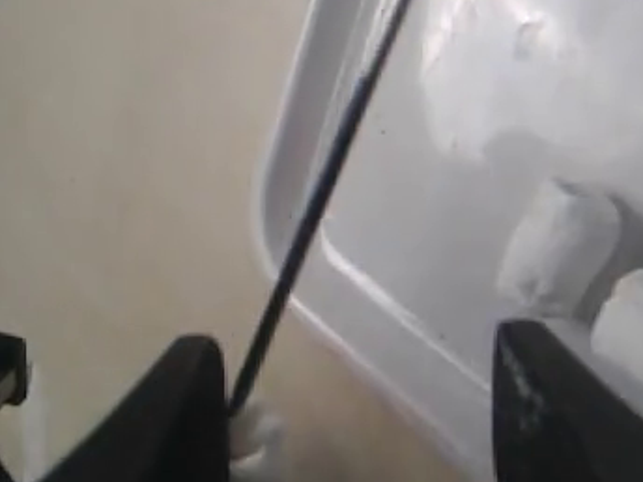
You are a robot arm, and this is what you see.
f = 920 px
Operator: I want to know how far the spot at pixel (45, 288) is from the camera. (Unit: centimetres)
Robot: The spot at pixel (45, 288) sits about 38.3 cm away.
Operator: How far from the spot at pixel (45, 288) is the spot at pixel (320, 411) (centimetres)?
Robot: Straight line: 16.7 cm.
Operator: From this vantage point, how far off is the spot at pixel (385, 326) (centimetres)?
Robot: Depth: 23.8 cm.
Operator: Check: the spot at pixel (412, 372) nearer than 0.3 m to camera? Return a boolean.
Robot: true
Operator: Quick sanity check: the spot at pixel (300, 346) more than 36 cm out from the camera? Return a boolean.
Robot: false
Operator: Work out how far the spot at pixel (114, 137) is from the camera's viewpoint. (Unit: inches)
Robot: That's 13.5 in.
